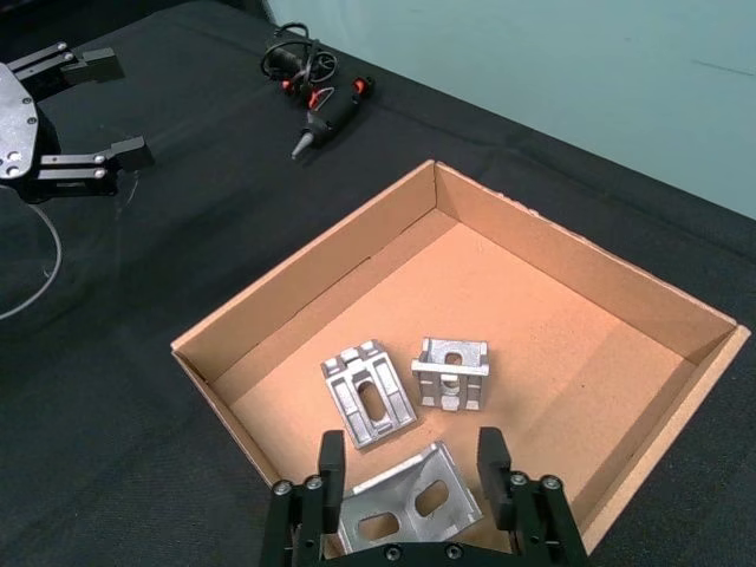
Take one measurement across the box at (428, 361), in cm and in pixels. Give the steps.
Real size: about 20.3 cm
Opposite edges: (267, 275), (644, 478)
Size in the image = sqrt((644 - 267)^2 + (478 - 275)^2) = 428 px
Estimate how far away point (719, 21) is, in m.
0.467
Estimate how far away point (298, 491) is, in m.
0.135
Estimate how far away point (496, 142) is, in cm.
37.8
